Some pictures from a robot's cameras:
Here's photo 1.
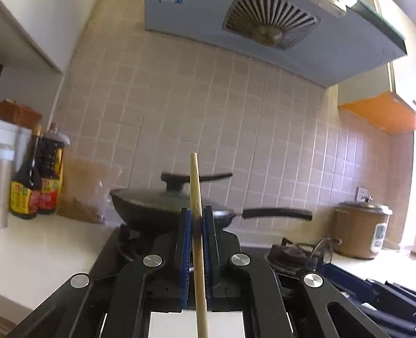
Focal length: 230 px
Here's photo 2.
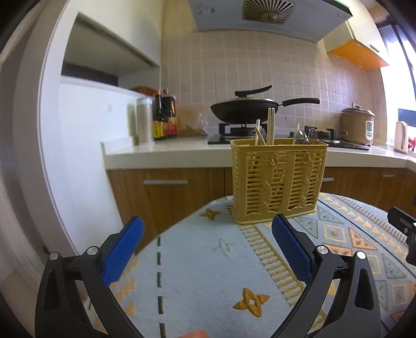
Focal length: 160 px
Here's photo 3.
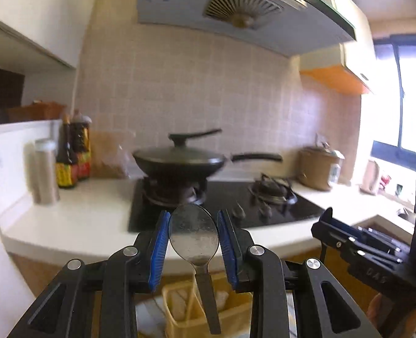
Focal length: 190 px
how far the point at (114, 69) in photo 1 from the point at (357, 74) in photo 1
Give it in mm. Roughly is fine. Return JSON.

{"value_mm": 995}

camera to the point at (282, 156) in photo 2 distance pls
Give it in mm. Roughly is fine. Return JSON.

{"value_mm": 234}

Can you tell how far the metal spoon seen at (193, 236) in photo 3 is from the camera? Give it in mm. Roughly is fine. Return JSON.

{"value_mm": 111}

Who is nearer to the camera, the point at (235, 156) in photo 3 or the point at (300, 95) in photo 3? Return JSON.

{"value": "point at (235, 156) in photo 3"}

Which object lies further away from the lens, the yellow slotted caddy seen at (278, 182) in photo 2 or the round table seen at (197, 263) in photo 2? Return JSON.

{"value": "yellow slotted caddy"}

